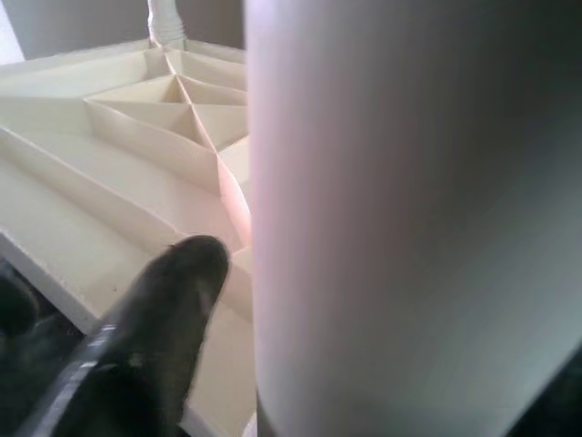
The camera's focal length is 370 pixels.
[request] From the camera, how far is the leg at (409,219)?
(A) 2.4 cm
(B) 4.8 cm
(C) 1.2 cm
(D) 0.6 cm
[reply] (B)
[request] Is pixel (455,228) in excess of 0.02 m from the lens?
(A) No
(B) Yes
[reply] (B)
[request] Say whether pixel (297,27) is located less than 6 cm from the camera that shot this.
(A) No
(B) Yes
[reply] (B)
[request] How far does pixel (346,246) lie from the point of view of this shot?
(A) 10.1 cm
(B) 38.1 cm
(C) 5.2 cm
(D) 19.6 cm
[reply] (C)
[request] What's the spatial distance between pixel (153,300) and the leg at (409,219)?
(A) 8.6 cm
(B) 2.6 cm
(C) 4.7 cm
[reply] (C)
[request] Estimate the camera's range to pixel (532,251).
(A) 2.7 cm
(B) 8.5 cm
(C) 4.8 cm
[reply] (C)
